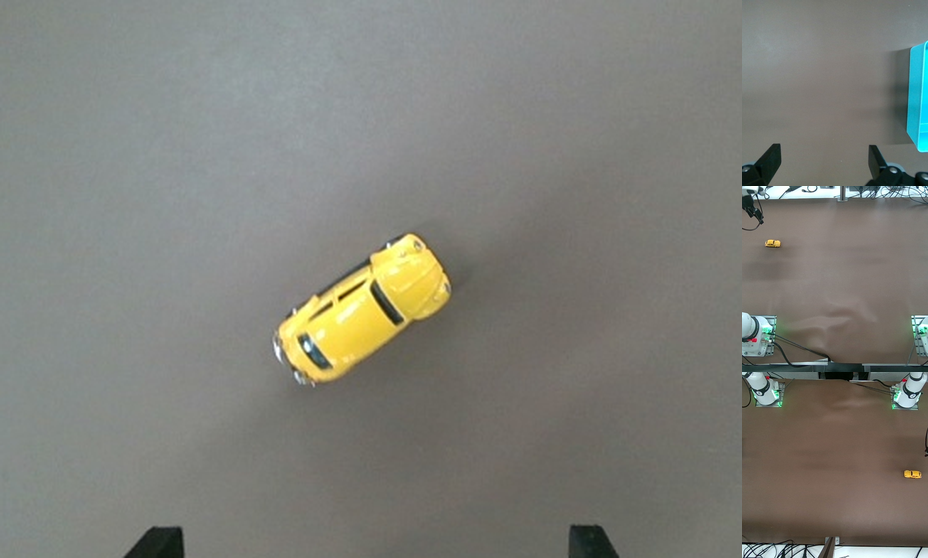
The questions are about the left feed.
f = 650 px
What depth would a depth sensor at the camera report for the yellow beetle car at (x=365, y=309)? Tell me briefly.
In this image, the depth of the yellow beetle car at (x=365, y=309) is roughly 14.7 inches.
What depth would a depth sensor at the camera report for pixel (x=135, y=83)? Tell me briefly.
In this image, the depth of pixel (x=135, y=83) is roughly 14.8 inches.
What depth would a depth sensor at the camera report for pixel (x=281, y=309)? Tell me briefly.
In this image, the depth of pixel (x=281, y=309) is roughly 15.9 inches.
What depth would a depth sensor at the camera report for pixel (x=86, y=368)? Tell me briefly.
In this image, the depth of pixel (x=86, y=368) is roughly 16.0 inches.
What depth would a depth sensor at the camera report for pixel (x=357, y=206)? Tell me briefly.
In this image, the depth of pixel (x=357, y=206) is roughly 15.4 inches.
